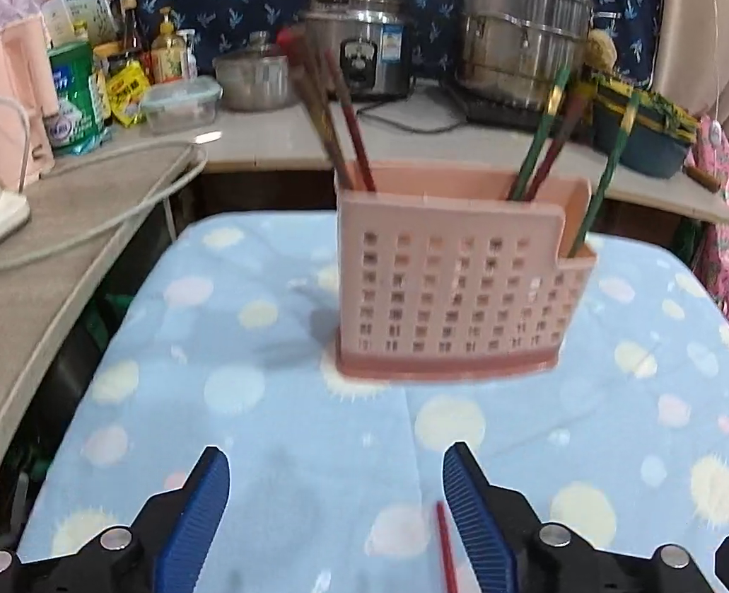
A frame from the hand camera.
the steel steamer pot near (523,47) vs the blue dotted tablecloth near (261,415) farther: the steel steamer pot
lens-to-spot at (233,388) distance: 0.31 m
the pink perforated utensil holder near (456,295) range from camera: 0.28 m
foreground pick, the rice cooker near (357,47) vs the counter near (422,146): the counter
